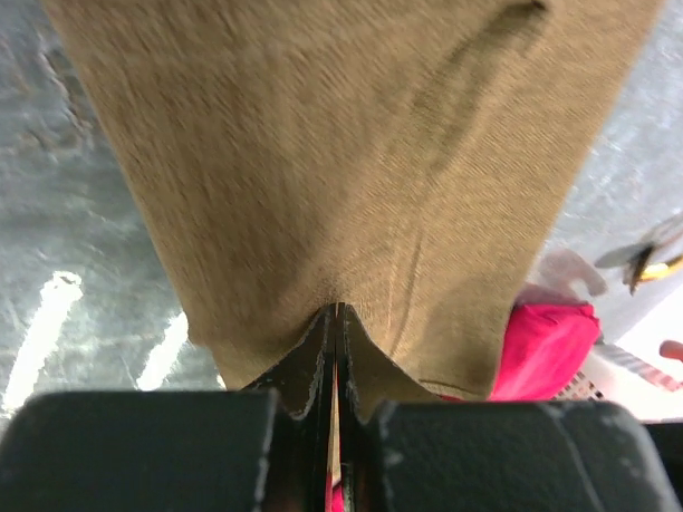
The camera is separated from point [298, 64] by 3.6 inches.
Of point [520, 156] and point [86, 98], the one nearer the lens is point [86, 98].
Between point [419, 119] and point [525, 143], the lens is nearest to point [419, 119].
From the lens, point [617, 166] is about 9.1 inches away.
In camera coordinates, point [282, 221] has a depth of 4.6 inches.
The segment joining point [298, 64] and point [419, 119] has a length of 1.7 inches.
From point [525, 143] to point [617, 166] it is 4.8 inches.
